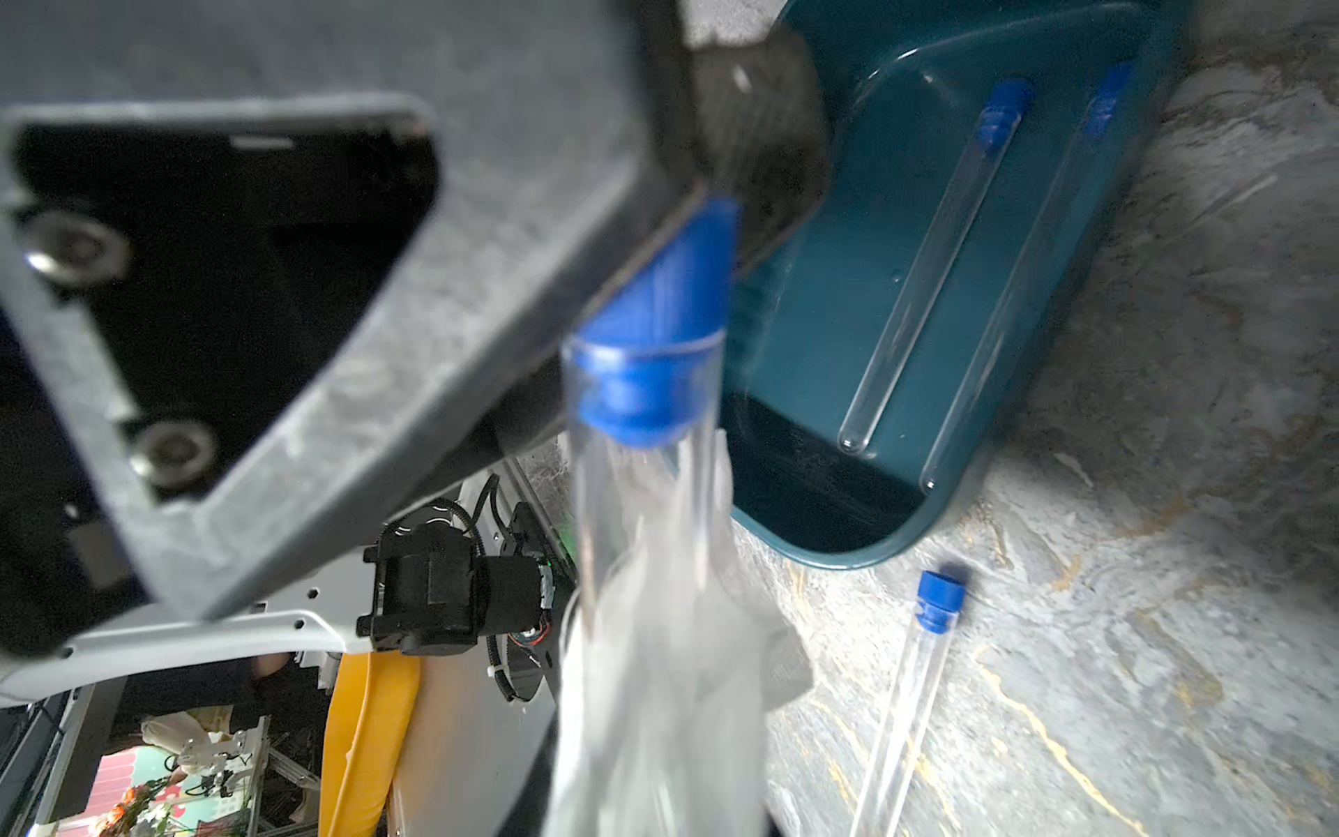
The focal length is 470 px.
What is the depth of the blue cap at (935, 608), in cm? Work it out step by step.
Actual size ~ 2.2 cm
Edges: (929, 631), (946, 576)
Size in pixels = sqrt((946 - 929)**2 + (631 - 576)**2) = 58 px
Depth = focal length * actual size / size in pixels = 470 * 2.2 / 58 = 17.8 cm
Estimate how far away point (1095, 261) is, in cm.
17.4
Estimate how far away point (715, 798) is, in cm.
6.9
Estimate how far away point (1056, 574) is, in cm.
16.8
